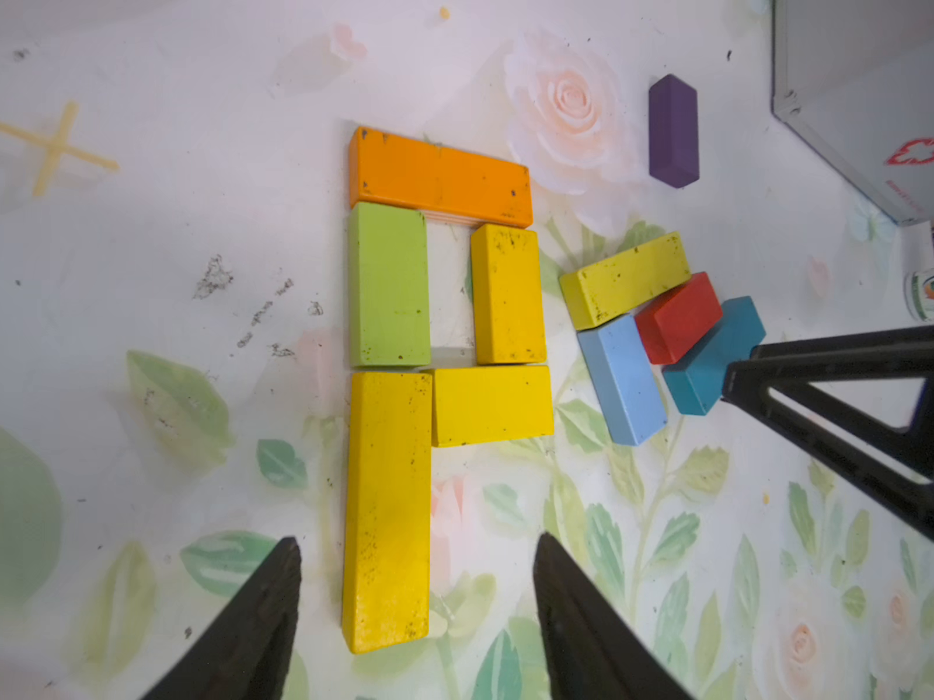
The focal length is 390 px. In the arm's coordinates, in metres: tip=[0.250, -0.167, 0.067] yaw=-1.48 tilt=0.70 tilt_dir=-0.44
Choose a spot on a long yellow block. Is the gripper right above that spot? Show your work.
Long yellow block: pixel (386, 485)
Spot straight below the gripper: (367, 505)
Error right in the picture ~ 0.008 m
Error up in the picture ~ 0.006 m
Picture right, in the arm's axes = (cos(yaw), sin(yaw)) = (cos(-1.48), sin(-1.48)) = (0.091, -0.996)
Picture up, in the arm's axes = (-sin(yaw), cos(yaw)) = (0.996, 0.091)
Move = error right * picture right + error up * picture up = 0.008 * (0.091, -0.996) + 0.006 * (0.996, 0.091) = (0.007, -0.007) m
New position = tip + move = (0.250, -0.167) + (0.007, -0.007) = (0.257, -0.174) m
Length of the move = sqrt(0.007**2 + (-0.007)**2) = 0.010 m
Lined up (within 0.02 m)? 0.010 < 0.02, so yes
